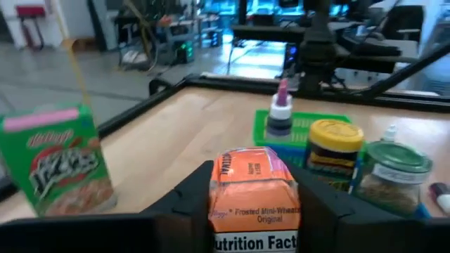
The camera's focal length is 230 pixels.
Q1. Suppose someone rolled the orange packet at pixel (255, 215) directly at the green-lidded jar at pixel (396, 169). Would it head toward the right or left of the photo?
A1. right

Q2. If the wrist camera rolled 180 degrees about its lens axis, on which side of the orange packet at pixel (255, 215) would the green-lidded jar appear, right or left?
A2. left

